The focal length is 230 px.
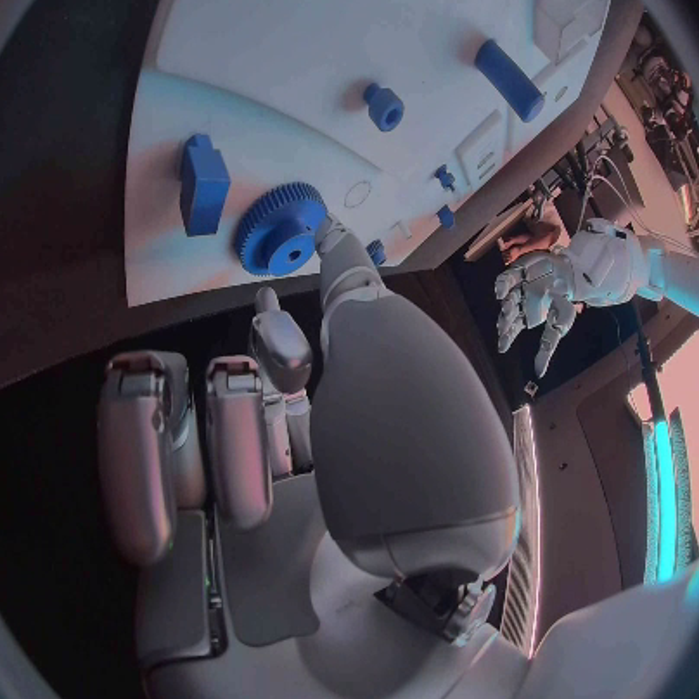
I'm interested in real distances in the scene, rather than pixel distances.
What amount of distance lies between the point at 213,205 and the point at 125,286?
8.0 cm

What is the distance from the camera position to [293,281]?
8.93 inches

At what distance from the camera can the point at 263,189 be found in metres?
0.104

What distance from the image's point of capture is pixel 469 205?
0.339m

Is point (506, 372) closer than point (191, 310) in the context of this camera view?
No

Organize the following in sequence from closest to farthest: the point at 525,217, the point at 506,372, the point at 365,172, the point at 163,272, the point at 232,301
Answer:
the point at 163,272 → the point at 365,172 → the point at 232,301 → the point at 525,217 → the point at 506,372

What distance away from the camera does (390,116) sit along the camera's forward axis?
0.078 m

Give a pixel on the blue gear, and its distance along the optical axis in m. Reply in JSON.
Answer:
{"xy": [282, 227], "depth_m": 0.120}

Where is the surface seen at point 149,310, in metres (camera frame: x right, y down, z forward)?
(-0.134, -0.019, 0.120)

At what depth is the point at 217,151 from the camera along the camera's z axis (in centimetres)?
6.3

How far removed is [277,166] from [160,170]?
5.6 cm

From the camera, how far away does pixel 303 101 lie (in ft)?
0.218

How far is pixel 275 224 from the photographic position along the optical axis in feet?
0.386

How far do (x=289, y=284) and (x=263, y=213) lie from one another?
0.390 ft

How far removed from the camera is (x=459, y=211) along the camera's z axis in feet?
1.122

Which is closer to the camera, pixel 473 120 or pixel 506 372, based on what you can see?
pixel 473 120

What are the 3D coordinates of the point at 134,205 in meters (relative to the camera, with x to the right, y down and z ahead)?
(-0.086, -0.046, 0.061)

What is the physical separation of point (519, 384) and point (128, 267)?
3098 mm
